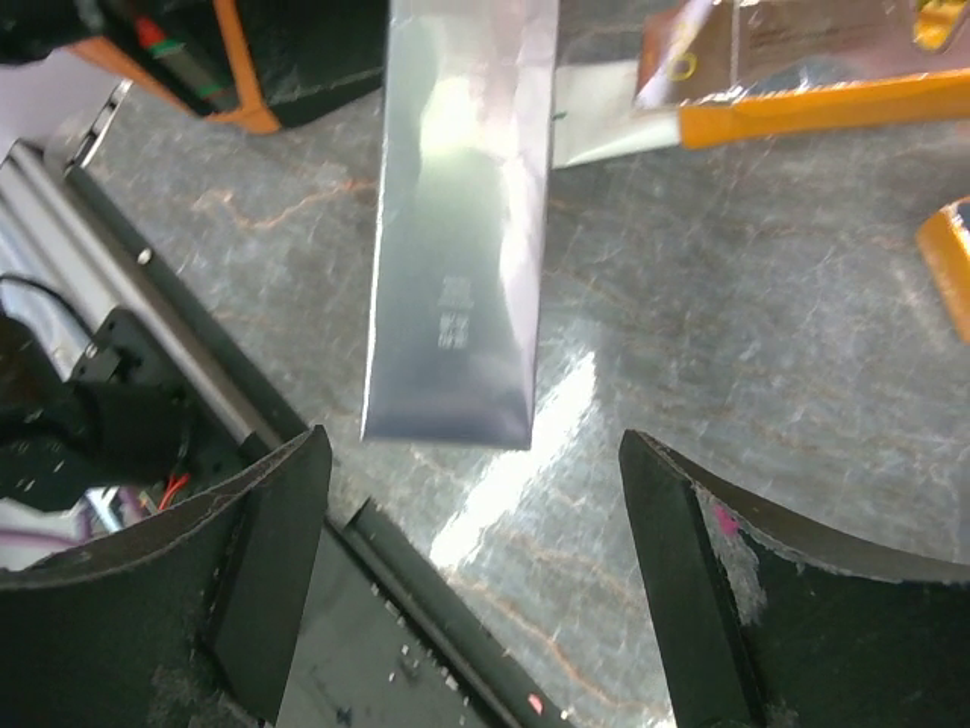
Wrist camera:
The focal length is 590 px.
<question>How much more must the gripper move forward for its fingers to be level with the silver-grey cardboard toothpaste box seen at x=470, y=61, in mm?</question>
<answer>83 millimetres</answer>
